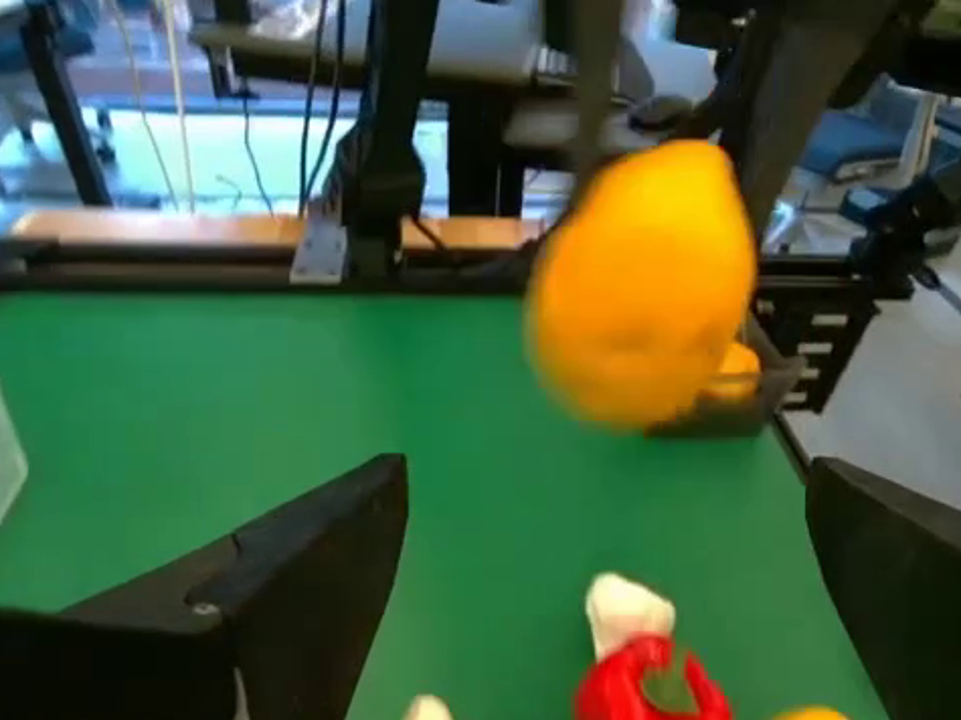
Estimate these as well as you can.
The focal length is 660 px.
[request] Say the depth of the red pepper. Give it in centimetres. Roughly is fine. Use a full sentence.
[reply] The distance between the lens and the red pepper is 33 cm.
[request] How far is the red pepper laterally from where the fingertips are? Give it in centimetres. Roughly is fine. Use a full sentence.
[reply] To line the gripper up with the red pepper, it needs to move 4 cm right.
[request] Up or down in my own frame, to aim at the red pepper? Use a full sentence.
[reply] To point straight at the red pepper, the robot's hand shifts in its camera picture down.
